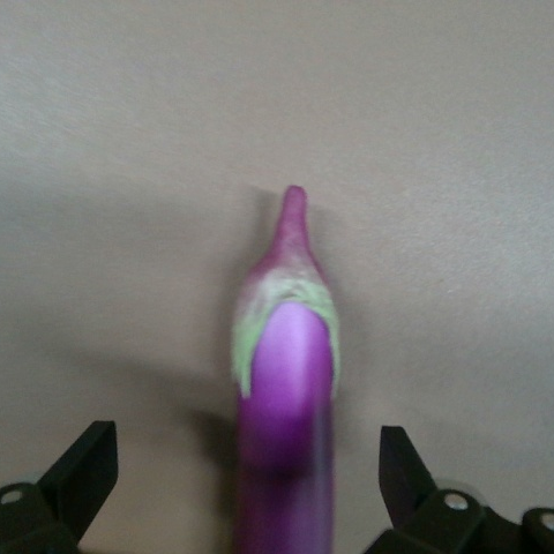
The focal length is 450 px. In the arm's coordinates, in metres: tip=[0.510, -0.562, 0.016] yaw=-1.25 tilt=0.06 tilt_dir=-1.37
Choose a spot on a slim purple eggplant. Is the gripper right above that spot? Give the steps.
Slim purple eggplant: at (285, 394)
Where the gripper would land: (249, 451)
Offset right in the picture ≈ 0.013 m
Offset up in the picture ≈ 0.026 m
Picture right, in the arm's axes = (cos(yaw), sin(yaw)) = (cos(-1.25), sin(-1.25)) = (0.315, -0.949)
Picture up, in the arm's axes = (-sin(yaw), cos(yaw)) = (0.949, 0.315)
Move = offset right * picture right + offset up * picture up = 0.013 * (0.315, -0.949) + 0.026 * (0.949, 0.315) = (0.029, -0.004) m
Target = tip + move = (0.510, -0.562) + (0.029, -0.004) = (0.539, -0.566) m
Distance to move = sqrt(0.029^2 + (-0.004)^2) = 0.029 m
Lined up (within 0.02 m)? 0.029 >= 0.02, so no
